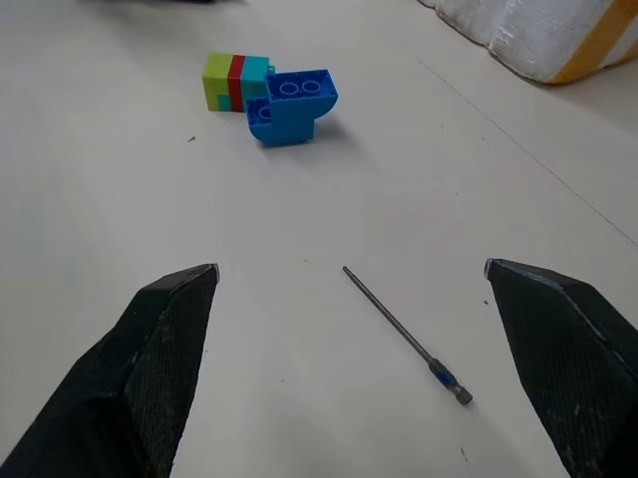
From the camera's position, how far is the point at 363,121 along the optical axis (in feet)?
1.030

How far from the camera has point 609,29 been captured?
322mm

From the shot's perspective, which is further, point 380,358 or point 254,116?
point 254,116

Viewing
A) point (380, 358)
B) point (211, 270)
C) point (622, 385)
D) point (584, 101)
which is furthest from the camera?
point (584, 101)

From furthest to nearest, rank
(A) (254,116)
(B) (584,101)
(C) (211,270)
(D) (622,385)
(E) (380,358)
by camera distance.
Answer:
(B) (584,101), (A) (254,116), (E) (380,358), (C) (211,270), (D) (622,385)

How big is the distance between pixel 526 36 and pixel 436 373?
12.39 inches

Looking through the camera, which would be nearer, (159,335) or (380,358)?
(159,335)

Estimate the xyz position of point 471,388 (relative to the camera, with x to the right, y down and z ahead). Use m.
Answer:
(0.079, 0.077, 0.201)

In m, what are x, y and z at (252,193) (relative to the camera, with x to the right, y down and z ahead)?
(-0.043, -0.032, 0.266)

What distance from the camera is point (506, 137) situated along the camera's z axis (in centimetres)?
32.1

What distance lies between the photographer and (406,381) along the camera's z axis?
202mm

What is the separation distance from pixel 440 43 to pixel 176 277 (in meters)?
0.404

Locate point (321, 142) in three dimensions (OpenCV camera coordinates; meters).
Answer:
(0.004, -0.074, 0.297)

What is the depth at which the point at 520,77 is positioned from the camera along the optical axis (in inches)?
14.66

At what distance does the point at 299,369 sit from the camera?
0.662ft

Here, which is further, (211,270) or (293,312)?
(293,312)

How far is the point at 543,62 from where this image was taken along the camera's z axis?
0.344 meters

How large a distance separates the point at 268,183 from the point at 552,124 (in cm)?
25.3

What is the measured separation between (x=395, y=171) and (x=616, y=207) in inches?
6.49

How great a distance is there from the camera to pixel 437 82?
14.05 inches

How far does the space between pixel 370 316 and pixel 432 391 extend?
0.050 metres

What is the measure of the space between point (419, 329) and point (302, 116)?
16.1 centimetres

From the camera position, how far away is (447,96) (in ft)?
1.136
